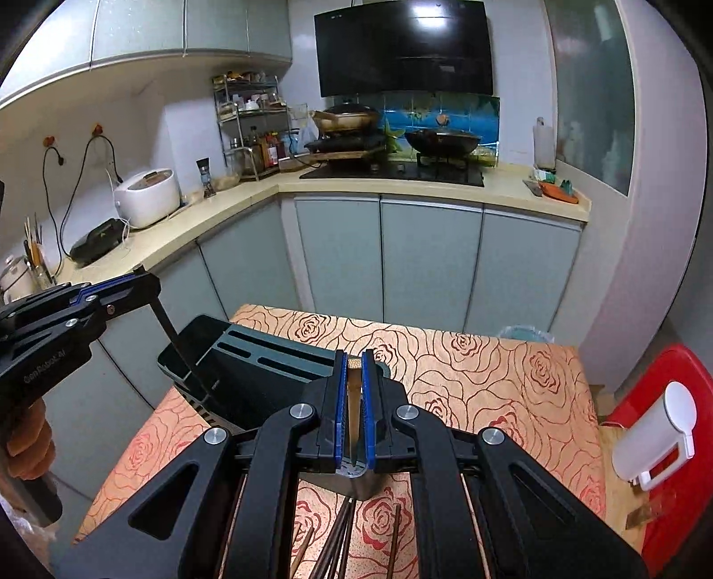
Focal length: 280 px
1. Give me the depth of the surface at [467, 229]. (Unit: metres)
0.876 metres
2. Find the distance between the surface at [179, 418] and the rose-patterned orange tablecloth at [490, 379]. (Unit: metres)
0.472 metres
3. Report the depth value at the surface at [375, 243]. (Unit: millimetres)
1053 millimetres
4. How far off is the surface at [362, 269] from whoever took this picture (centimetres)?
115.2 centimetres
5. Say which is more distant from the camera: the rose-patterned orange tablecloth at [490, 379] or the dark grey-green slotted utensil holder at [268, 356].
the rose-patterned orange tablecloth
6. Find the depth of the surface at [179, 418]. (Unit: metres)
0.323 metres
